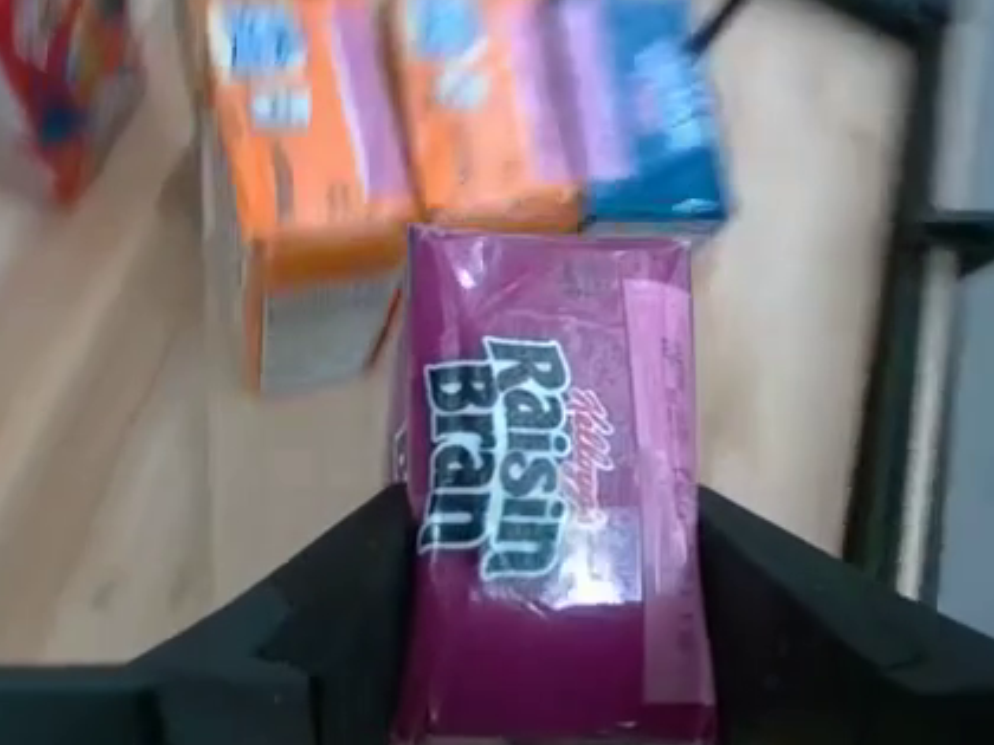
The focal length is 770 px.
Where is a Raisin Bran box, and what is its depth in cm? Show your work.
Position in the image: (554, 689)
Edges: (412, 504), (694, 504)
Span in the image = 694 − 412 = 282 px
Real span ≈ 3.4 cm
Depth = focal length × real span ÷ span in the image = 770 × 3.4 ÷ 282 = 9.3 cm
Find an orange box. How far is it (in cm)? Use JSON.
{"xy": [493, 173], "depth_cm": 18.6}
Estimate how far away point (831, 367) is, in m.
0.40
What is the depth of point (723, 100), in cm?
43.1
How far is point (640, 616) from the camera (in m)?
0.09
